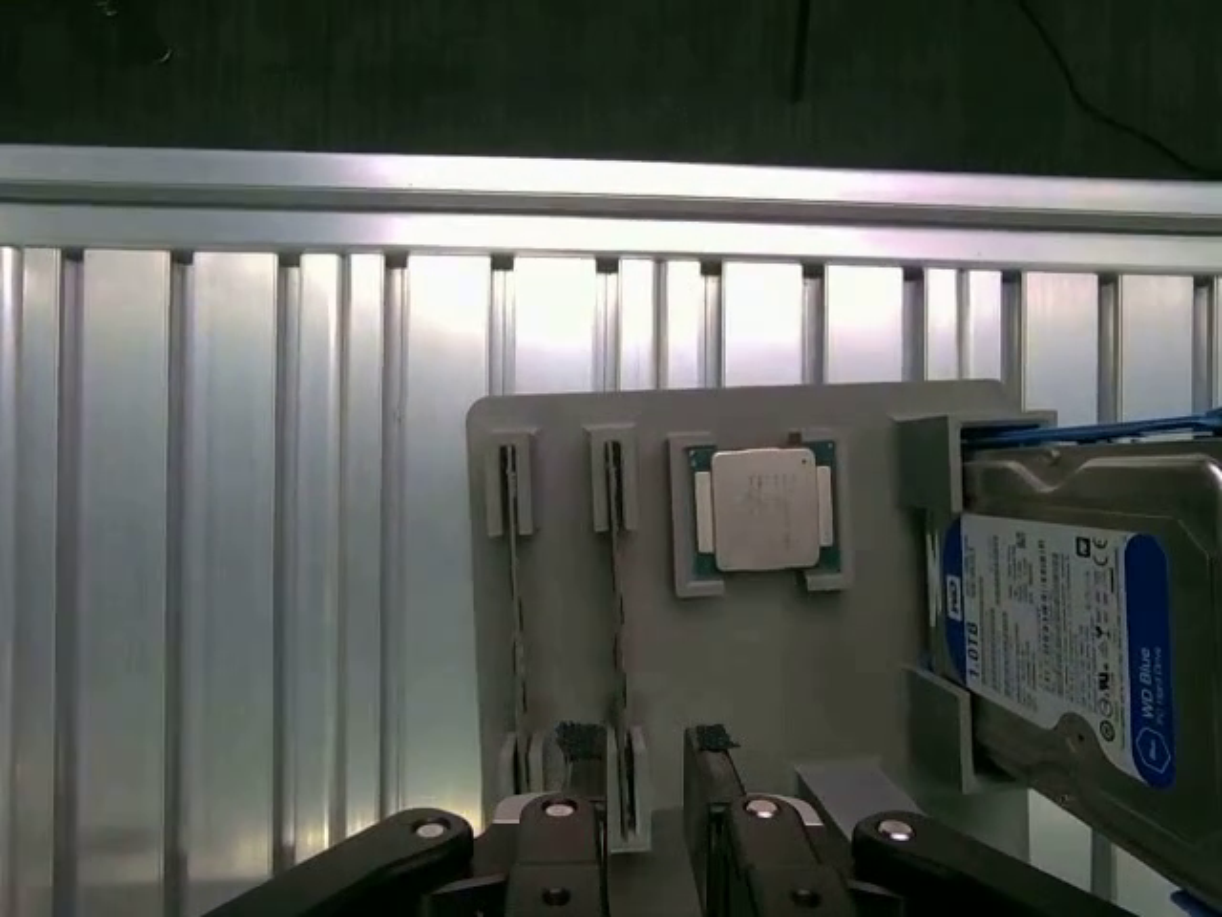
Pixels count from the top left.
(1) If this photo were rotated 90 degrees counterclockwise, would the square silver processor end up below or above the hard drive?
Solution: below
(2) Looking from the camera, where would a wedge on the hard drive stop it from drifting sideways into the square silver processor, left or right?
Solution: left
